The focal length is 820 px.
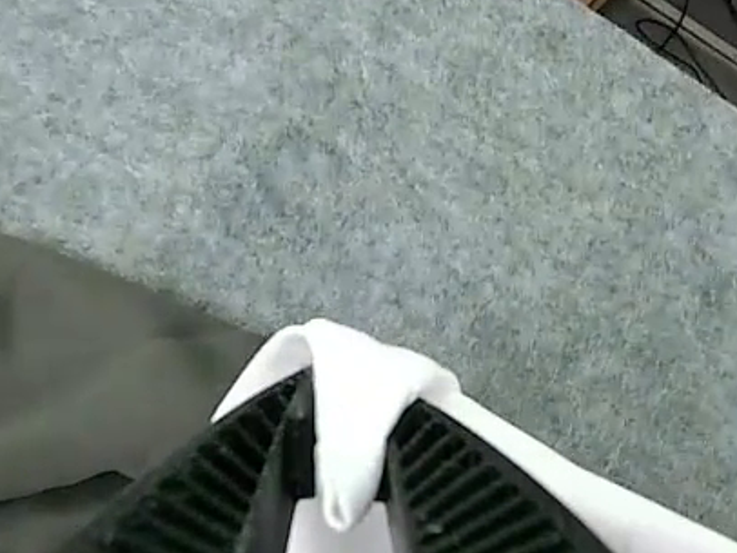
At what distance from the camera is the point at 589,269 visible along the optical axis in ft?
0.846

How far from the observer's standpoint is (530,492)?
9.9 cm

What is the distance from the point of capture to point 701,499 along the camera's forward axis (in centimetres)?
25.1

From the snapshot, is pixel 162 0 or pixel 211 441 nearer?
pixel 211 441

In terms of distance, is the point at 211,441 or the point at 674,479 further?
the point at 674,479

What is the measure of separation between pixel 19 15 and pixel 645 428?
22.5cm

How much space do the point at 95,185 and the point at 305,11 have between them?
3.39 inches

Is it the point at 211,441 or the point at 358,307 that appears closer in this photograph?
the point at 211,441

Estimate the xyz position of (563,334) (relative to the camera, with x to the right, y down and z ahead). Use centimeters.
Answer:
(6.0, 1.8, 25.4)

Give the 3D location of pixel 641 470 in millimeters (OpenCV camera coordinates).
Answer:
(82, 58, 249)

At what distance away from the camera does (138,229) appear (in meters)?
0.241

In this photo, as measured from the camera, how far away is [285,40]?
0.260m

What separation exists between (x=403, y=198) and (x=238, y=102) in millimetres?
59

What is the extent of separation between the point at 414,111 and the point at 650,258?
0.289 ft

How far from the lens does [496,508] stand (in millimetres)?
97

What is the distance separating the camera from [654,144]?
0.270m

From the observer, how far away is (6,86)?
9.57 inches

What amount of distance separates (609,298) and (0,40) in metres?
0.199

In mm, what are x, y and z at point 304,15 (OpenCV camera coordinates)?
(-21, -84, 262)

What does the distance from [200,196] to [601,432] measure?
0.139m

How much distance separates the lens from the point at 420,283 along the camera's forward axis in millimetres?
251
